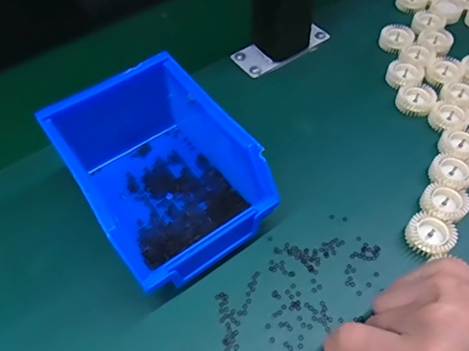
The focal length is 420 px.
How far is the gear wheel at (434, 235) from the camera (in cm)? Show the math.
Endpoints: (406, 226), (454, 246)
Real size ≈ 3.7 cm
Apparent size = √((454 - 406)² + (246 - 226)²) = 52 px
Distance = focal length · real size / apparent size = 420 · 3.7 / 52 = 29.9 cm
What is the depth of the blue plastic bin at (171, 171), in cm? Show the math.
Endpoints: (114, 76), (224, 257)
Real size ≈ 15.1 cm
Apparent size = √((224 - 114)² + (257 - 76)²) = 212 px
Distance = focal length · real size / apparent size = 420 · 15.1 / 212 = 29.9 cm
